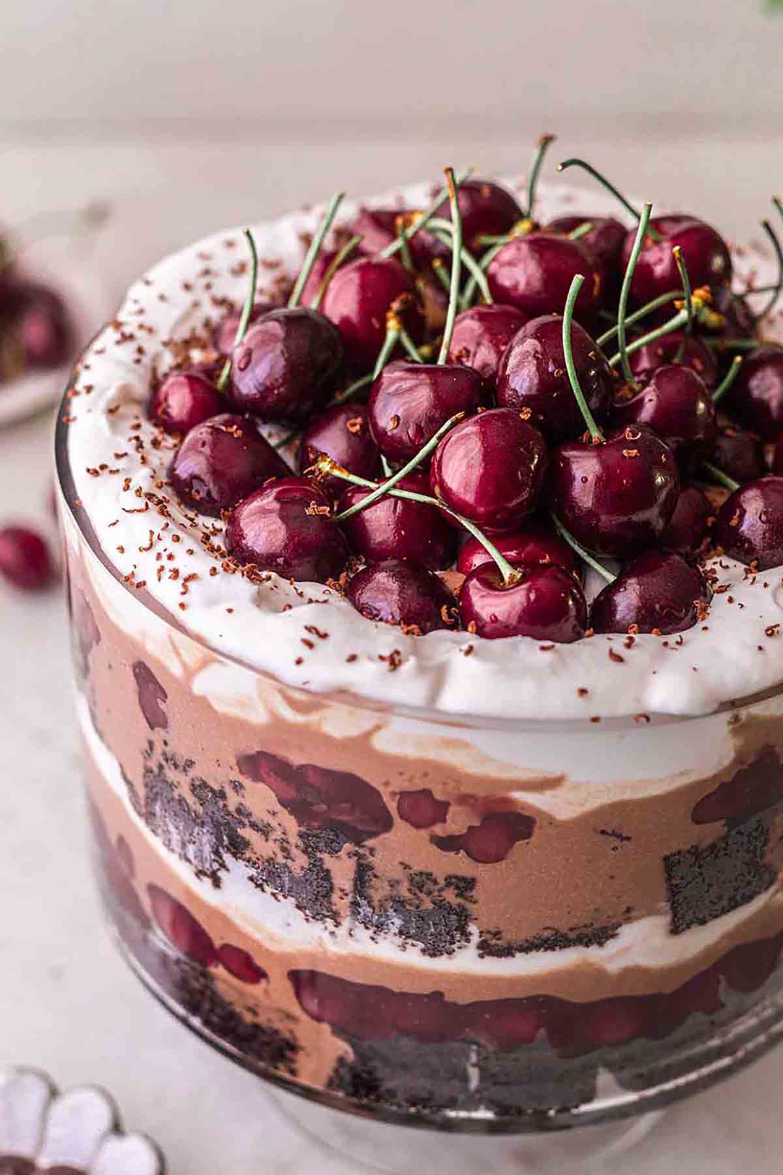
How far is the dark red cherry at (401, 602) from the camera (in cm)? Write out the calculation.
Edge pixels: (347, 584), (457, 621)
Actual size ≈ 2.4 cm
Apparent size = √((457 − 347)² + (621 − 584)²) = 116 px
Focal length ≈ 2270 px
Distance from the camera = focal length × actual size / apparent size = 2270 × 2.4 / 116 = 47.0 cm
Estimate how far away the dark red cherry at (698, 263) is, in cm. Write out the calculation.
Edge pixels: (622, 270), (729, 250)
Actual size ≈ 2.6 cm
Apparent size = √((729 − 622)² + (270 − 250)²) = 109 px
Distance from the camera = focal length × actual size / apparent size = 2270 × 2.6 / 109 = 54.1 cm
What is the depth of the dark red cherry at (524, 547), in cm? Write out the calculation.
Edge pixels: (457, 560), (577, 557)
Actual size ≈ 2.6 cm
Apparent size = √((577 − 457)² + (560 − 557)²) = 120 px
Distance from the camera = focal length × actual size / apparent size = 2270 × 2.6 / 120 = 49.2 cm
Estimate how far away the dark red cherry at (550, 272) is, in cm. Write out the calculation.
Edge pixels: (486, 277), (599, 277)
Actual size ≈ 2.6 cm
Apparent size = 599 − 486 = 113 px
Distance from the camera = focal length × actual size / apparent size = 2270 × 2.6 / 113 = 52.2 cm
